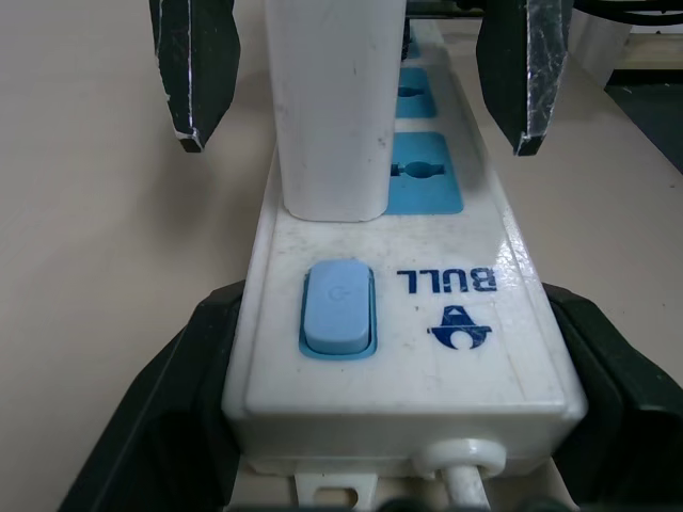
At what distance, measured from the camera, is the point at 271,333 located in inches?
2.85

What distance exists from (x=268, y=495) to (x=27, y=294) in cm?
9.1

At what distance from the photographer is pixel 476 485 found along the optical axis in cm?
6.7

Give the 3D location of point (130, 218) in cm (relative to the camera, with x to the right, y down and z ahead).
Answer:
(-7.1, -1.3, 13.9)

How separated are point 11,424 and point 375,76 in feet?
0.356

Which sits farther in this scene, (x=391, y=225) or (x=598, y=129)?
(x=598, y=129)

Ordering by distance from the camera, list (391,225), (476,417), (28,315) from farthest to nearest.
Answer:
(28,315) > (391,225) > (476,417)

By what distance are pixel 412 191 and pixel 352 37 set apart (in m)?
0.040

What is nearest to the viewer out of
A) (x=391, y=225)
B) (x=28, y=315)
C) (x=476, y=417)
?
(x=476, y=417)

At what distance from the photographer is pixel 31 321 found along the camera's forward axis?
4.41 inches

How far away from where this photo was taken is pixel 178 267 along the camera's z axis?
0.409ft

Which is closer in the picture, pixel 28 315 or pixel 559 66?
pixel 559 66

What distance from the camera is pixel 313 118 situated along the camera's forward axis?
0.256ft

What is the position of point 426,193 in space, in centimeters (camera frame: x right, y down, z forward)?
(1.9, -1.5, 9.9)

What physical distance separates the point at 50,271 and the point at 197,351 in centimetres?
8.5

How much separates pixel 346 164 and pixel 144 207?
90mm

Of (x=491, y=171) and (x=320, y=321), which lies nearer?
(x=320, y=321)

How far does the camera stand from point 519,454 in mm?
72

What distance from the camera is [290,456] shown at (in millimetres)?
74

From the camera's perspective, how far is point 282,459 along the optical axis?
7.5cm

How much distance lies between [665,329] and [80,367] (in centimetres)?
14.9

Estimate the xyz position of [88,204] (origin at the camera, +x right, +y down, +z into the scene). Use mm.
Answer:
(-89, -19, 144)

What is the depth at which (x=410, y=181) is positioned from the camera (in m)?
0.102
